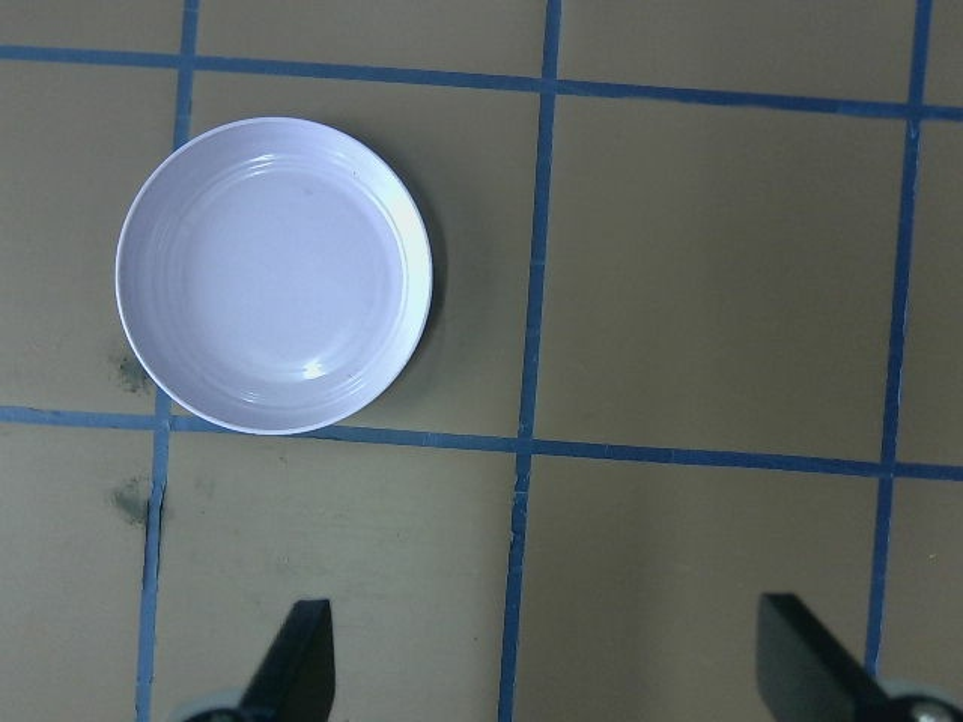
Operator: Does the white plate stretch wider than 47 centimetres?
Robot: no
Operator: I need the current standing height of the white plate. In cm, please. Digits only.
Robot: 2
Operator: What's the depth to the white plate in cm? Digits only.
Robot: 46
